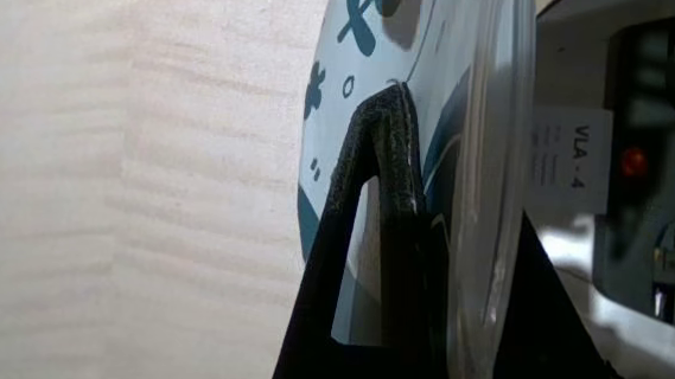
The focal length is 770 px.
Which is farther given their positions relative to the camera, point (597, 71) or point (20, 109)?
point (597, 71)

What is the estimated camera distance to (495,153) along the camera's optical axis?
74 mm

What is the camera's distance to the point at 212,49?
0.279 metres

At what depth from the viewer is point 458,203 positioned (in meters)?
0.077

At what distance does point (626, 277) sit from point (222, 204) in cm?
59.6

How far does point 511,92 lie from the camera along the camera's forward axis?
2.89 inches

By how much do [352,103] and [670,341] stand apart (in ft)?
2.310

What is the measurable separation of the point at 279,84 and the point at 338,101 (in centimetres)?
12.6

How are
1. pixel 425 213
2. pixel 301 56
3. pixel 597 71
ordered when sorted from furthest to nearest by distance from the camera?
pixel 597 71 → pixel 301 56 → pixel 425 213

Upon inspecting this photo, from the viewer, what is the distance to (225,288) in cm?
27.3

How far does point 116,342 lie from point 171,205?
0.173ft

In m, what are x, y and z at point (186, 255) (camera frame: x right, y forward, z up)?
(-0.053, 0.276, -0.023)

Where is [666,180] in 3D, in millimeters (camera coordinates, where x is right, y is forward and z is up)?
(331, 762, 10)

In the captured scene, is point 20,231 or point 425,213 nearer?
point 425,213

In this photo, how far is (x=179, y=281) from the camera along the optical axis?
276 mm

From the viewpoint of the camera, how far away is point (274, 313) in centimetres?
26.9

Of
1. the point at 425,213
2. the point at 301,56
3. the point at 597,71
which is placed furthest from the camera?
the point at 597,71

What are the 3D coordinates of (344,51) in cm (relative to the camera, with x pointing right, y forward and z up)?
(0.2, 15.0, 2.8)

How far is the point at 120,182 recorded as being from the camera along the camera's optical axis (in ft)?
0.926

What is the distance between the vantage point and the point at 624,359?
2.504 feet

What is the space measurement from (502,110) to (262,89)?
0.207 m
